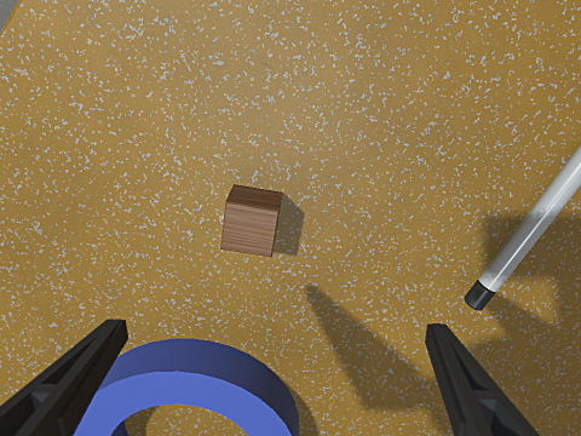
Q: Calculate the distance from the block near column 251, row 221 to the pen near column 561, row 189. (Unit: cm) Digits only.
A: 12.9
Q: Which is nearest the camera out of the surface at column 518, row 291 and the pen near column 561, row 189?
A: pen near column 561, row 189
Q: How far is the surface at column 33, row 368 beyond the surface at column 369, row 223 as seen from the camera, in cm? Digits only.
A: 4.1
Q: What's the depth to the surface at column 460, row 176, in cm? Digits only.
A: 20.4
